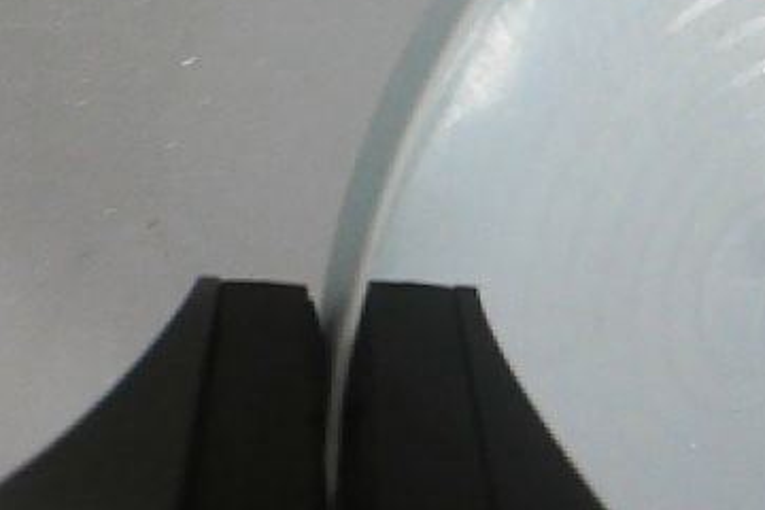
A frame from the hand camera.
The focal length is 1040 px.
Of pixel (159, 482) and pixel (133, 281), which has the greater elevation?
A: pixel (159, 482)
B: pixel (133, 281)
A

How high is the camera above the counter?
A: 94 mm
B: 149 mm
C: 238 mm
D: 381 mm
C

